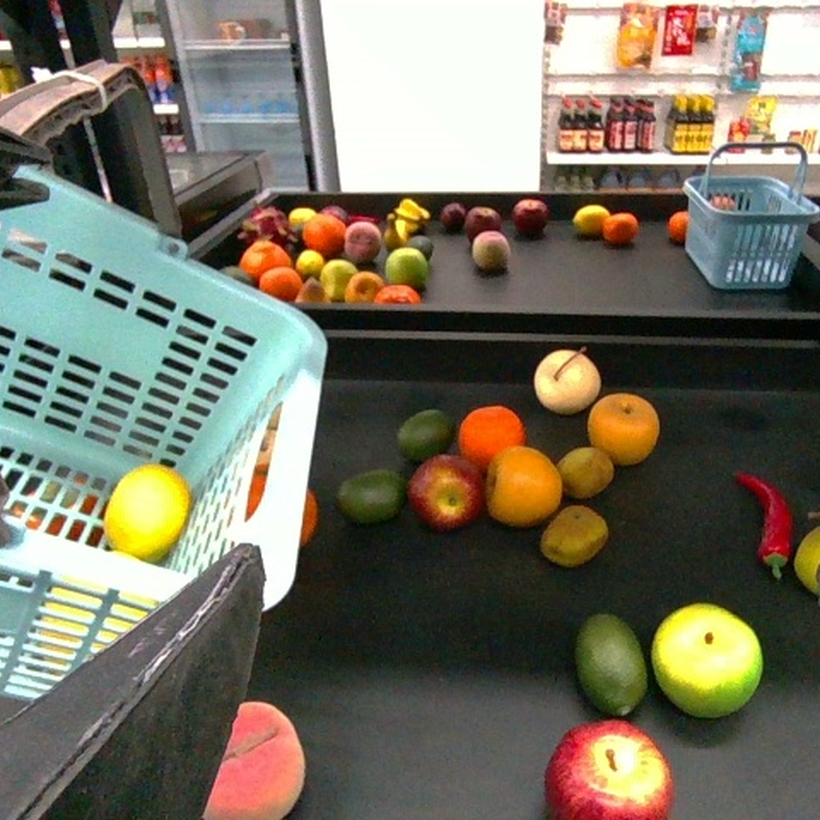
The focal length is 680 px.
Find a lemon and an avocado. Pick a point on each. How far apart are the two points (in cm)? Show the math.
Lemon: pixel (147, 508), depth ≈ 50.1 cm
Avocado: pixel (614, 665), depth ≈ 52.2 cm
Gap in the image plane ≈ 37.0 cm
Depth gap = 52.2 − 50.1 = 2.1 cm
Straight-line distance = √(gap in the image plane² + depth gap²) = √(37.0² + 2.1²) = 37.1 cm
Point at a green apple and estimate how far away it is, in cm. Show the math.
Location: (708, 658)
Edge pixels: (667, 698), (744, 622)
Apparent span = √((744 − 667)² + (698 − 622)²) = 108 px
Actual span ≈ 8.3 cm
Depth = focal length × actual span ÷ apparent span = 680 × 8.3 ÷ 108 = 52.3 cm
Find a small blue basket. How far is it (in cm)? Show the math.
Location: (749, 224)
Edge pixels: (690, 218), (819, 214)
Apparent span = √((819 − 690)² + (218 − 214)²) = 129 px
Actual span ≈ 25.6 cm
Depth = focal length × actual span ÷ apparent span = 680 × 25.6 ÷ 129 = 134.9 cm
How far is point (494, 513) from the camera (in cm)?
70.7
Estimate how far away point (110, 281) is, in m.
0.492
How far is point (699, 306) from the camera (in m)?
1.288
